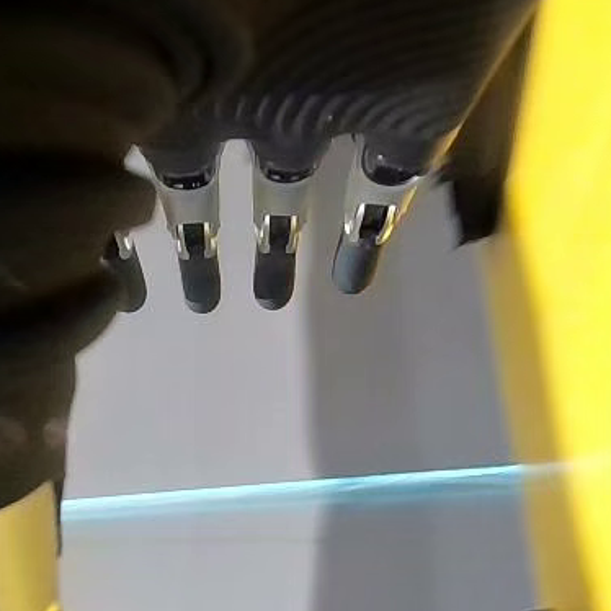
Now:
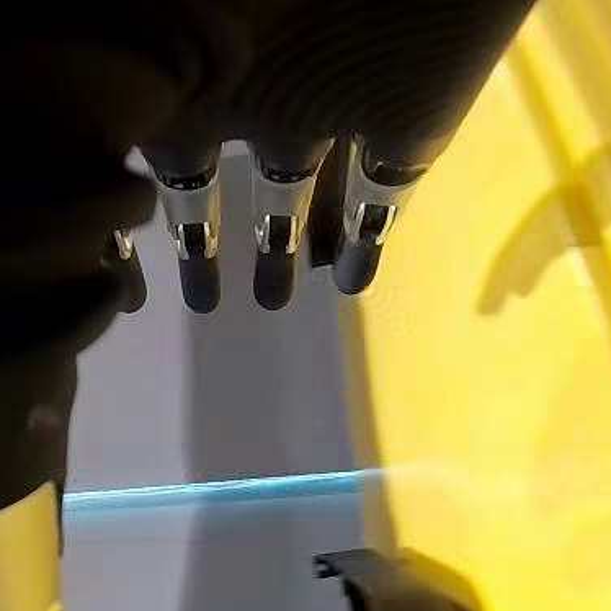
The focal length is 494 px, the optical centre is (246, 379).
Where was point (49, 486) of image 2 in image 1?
on the gripper
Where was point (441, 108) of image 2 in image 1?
on the gripper
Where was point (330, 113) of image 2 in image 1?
on the gripper
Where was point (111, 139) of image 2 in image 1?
on the gripper
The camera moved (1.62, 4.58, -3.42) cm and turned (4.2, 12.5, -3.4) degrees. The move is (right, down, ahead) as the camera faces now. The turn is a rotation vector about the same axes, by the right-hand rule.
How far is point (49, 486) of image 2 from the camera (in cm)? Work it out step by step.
Match in image 1: it moves with the camera, so can't triangulate
Estimated depth ~ 8.5 cm
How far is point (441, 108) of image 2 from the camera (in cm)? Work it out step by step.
Match in image 1: it moves with the camera, so can't triangulate
Estimated depth ~ 7.4 cm
